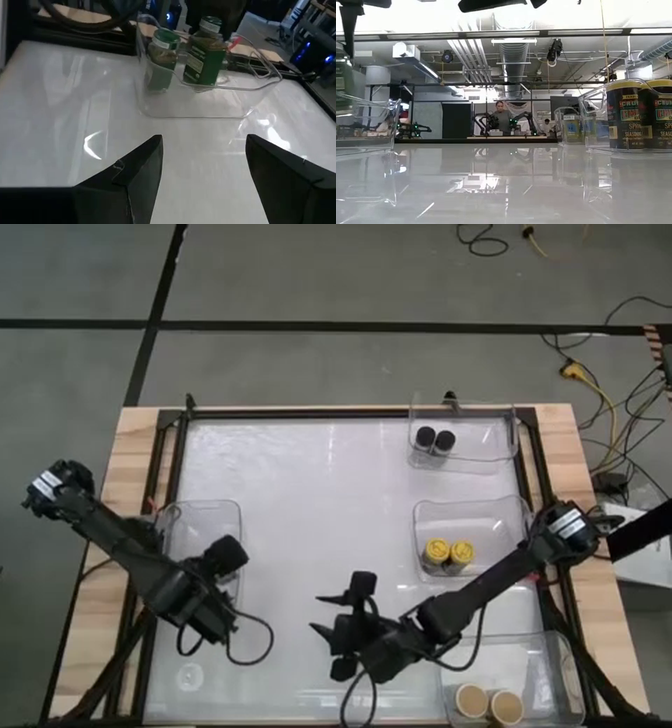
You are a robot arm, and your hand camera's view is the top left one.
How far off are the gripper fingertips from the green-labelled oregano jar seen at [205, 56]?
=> 20.6 centimetres.
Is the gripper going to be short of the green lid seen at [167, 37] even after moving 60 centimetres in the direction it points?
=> no
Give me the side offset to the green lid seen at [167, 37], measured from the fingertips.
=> My estimate is 4.7 centimetres to the left.
